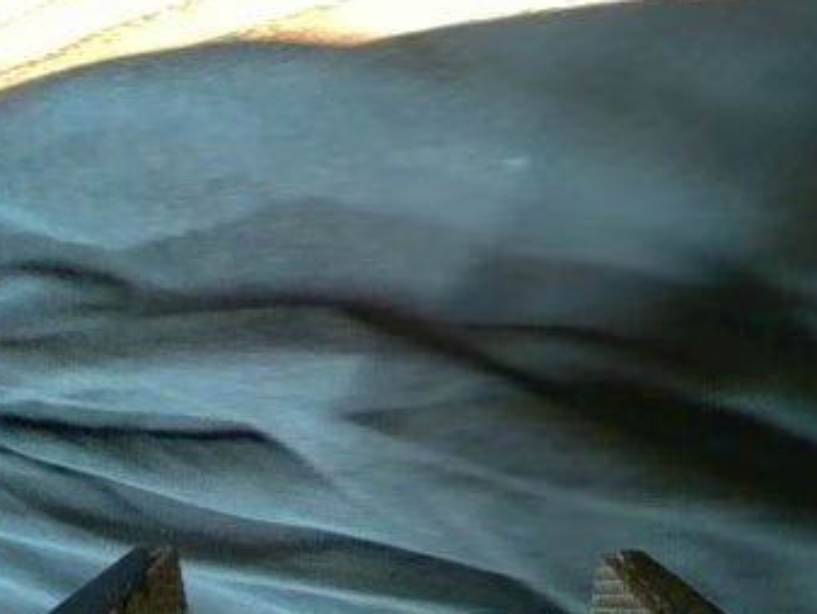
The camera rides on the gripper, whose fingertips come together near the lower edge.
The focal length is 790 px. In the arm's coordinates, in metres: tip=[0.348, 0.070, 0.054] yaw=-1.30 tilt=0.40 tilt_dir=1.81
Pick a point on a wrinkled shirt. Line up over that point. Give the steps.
Wrinkled shirt: at (416, 308)
Spot straight below the gripper: (512, 374)
Gap right in the picture ≈ -0.021 m
Gap up in the picture ≈ 0.008 m
Picture right, in the arm's axes = (cos(yaw), sin(yaw)) = (cos(-1.30), sin(-1.30)) = (0.267, -0.964)
Picture up, in the arm's axes = (-sin(yaw), cos(yaw)) = (0.964, 0.267)
Move = gap right * picture right + gap up * picture up = -0.021 * (0.267, -0.964) + 0.008 * (0.964, 0.267) = (0.002, 0.022) m
Goal = tip + move = (0.348, 0.070) + (0.002, 0.022) = (0.350, 0.092) m
Length of the move = sqrt(0.002^2 + 0.022^2) = 0.022 m
Already lined up (within 0.02 m)? 0.022 >= 0.02, so no
